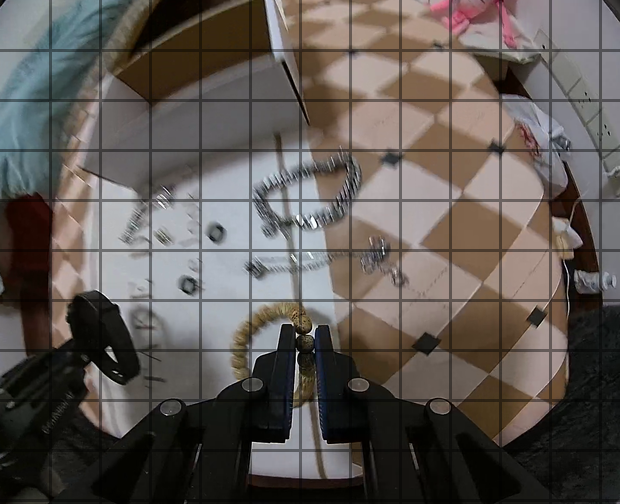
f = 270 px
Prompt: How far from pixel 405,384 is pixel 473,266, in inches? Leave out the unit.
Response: 3.3

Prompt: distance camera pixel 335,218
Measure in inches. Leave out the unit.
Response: 6.5

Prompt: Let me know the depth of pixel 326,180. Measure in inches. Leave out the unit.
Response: 6.8

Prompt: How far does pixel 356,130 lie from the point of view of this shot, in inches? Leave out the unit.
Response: 6.8

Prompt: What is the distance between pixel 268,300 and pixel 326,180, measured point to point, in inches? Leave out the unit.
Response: 3.4

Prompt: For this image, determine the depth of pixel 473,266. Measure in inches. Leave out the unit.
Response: 5.6

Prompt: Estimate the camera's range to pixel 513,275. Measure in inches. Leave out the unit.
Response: 5.3

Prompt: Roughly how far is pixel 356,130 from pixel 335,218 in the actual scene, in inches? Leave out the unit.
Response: 2.6

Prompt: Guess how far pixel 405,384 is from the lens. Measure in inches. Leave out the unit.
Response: 5.5

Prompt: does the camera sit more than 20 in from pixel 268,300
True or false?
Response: false

